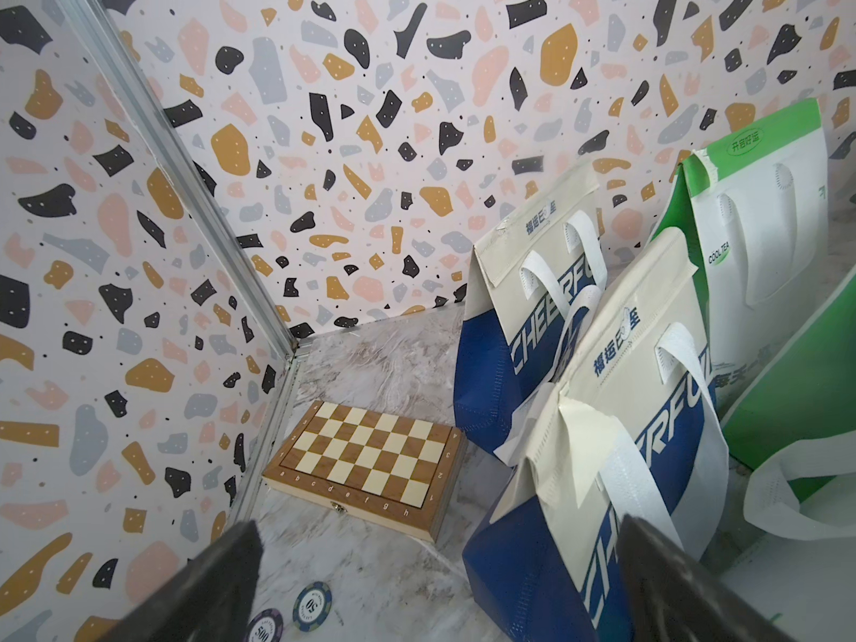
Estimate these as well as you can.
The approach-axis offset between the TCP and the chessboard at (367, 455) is 27.0 cm.
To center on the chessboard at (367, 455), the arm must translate left.
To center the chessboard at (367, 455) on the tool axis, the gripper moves 9.0 cm left and 23.6 cm down.
